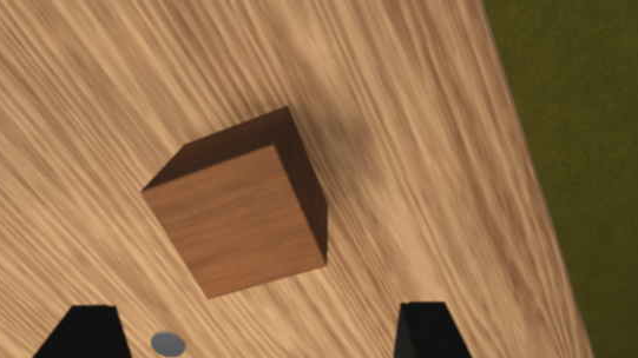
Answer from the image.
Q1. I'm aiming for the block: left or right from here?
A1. Left

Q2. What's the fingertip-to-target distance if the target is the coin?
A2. 20.6 centimeters

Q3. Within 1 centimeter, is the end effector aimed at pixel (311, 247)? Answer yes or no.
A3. No

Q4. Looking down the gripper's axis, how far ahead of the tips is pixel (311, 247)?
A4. 6.6 centimeters

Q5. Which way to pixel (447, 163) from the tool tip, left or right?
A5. Right

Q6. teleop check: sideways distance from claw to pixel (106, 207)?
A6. 10.2 centimeters left

